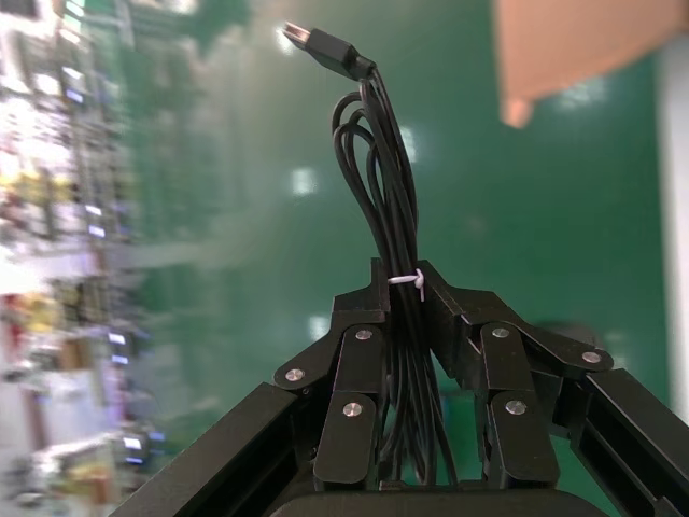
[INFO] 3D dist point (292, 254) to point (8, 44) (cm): 270
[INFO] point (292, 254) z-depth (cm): 93
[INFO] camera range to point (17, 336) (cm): 276
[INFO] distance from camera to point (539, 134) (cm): 51
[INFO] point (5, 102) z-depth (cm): 267
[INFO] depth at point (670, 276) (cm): 43
